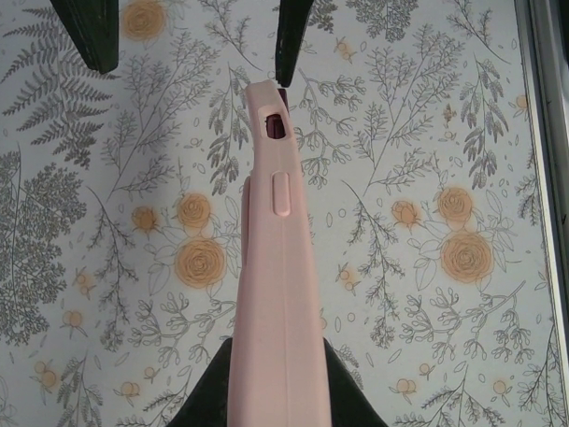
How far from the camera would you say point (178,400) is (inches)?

11.6 in.

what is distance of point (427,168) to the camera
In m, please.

0.324 m.

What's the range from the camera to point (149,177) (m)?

0.320 m.

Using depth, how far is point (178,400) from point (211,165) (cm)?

17.9 cm.

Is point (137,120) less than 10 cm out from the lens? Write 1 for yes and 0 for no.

0

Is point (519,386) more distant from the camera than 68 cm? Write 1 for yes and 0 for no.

0

